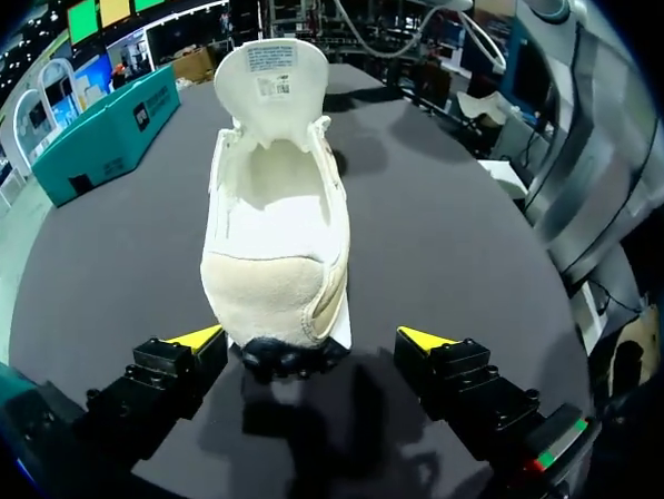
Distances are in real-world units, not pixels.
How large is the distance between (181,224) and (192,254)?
0.051 metres

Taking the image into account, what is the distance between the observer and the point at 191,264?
20.4cm

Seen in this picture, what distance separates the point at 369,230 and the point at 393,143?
191 millimetres

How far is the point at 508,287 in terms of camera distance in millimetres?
201

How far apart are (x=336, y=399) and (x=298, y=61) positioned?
9.28 inches

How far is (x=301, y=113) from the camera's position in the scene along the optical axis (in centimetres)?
15.6

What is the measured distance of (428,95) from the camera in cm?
232.9

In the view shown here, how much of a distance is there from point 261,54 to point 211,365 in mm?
177

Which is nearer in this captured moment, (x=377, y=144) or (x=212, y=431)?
(x=212, y=431)

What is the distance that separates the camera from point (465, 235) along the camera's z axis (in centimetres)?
23.8

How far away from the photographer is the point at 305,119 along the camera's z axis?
0.162 m

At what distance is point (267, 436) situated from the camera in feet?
0.417

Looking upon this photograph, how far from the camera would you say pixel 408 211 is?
25.3 centimetres

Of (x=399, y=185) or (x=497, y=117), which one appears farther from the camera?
(x=497, y=117)

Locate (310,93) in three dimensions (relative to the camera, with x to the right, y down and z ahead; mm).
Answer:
(-14, -112, 142)

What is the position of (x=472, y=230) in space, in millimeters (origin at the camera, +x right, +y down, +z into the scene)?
(166, -22, 243)

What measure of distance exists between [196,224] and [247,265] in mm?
192

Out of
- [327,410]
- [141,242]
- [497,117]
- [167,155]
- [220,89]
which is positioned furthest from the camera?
[497,117]

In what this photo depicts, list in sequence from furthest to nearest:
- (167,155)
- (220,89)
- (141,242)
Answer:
(167,155) → (141,242) → (220,89)

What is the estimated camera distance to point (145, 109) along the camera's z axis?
30.6 centimetres

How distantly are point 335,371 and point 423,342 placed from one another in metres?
0.095

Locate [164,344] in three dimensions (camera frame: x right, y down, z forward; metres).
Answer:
(-0.060, 0.035, 0.063)

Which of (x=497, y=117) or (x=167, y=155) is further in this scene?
(x=497, y=117)
